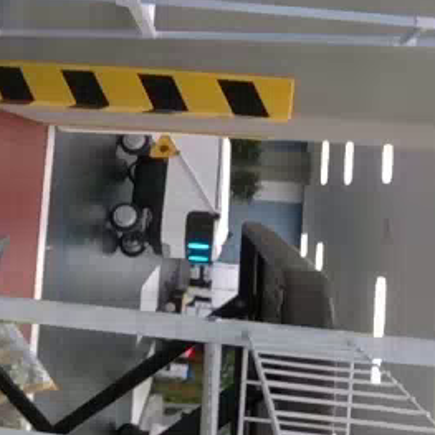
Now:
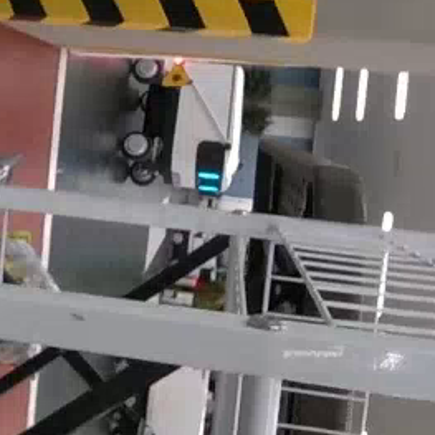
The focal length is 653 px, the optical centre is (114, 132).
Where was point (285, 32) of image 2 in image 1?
[265, 113]
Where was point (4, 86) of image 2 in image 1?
out of view
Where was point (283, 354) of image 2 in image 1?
out of view
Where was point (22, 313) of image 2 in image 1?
out of view
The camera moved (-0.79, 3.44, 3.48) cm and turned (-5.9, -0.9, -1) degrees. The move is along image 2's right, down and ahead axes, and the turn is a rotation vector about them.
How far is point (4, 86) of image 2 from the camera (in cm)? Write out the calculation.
Match in image 1: out of view, so can't triangulate
Estimated depth ≈ 179.0 cm
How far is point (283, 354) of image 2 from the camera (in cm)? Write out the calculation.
Match in image 1: out of view, so can't triangulate
Estimated depth ≈ 20.3 cm
